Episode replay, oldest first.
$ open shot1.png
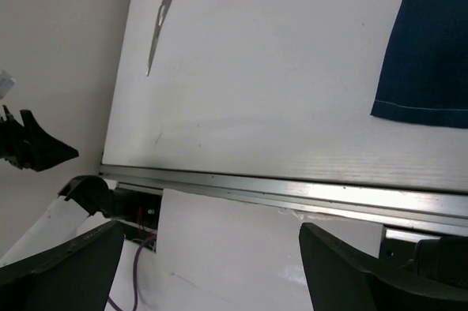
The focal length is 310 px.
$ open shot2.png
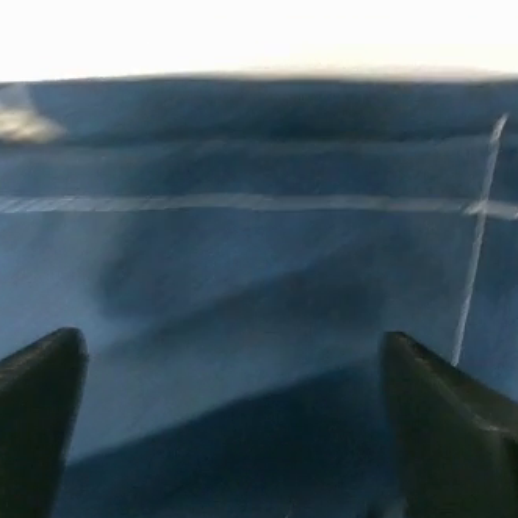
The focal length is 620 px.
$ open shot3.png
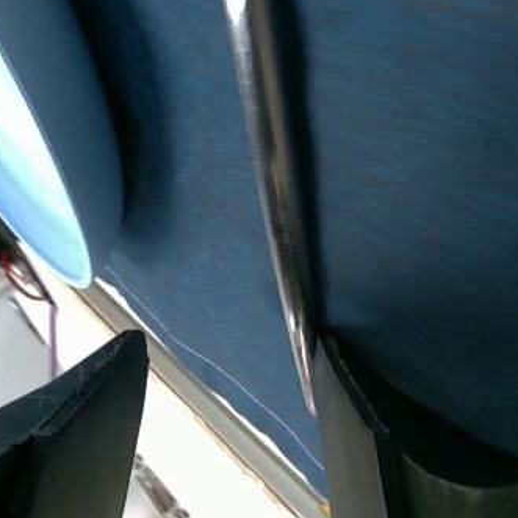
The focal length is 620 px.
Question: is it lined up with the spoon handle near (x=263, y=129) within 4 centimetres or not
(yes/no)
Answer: No.

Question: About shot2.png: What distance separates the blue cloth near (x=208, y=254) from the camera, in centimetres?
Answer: 14.5 centimetres or so.

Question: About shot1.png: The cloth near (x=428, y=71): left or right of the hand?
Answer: Going by the photo, right.

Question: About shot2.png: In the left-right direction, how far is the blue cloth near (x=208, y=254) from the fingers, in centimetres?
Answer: Something like 0.5 centimetres left.

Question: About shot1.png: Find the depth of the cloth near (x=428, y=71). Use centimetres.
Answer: About 30.4 centimetres.

